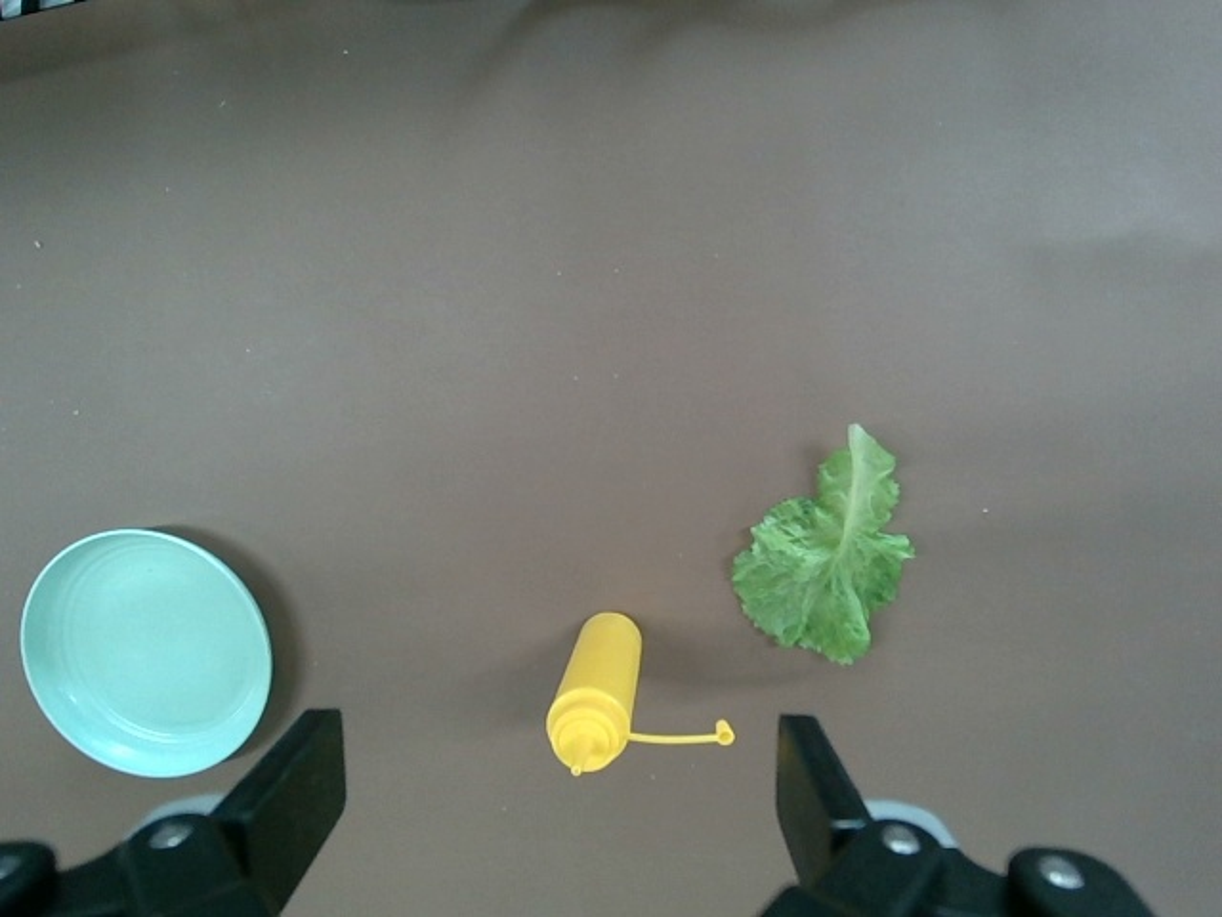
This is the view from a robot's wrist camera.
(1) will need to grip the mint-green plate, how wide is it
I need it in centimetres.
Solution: 20.0 centimetres
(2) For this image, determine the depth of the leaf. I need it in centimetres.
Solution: 51.9 centimetres
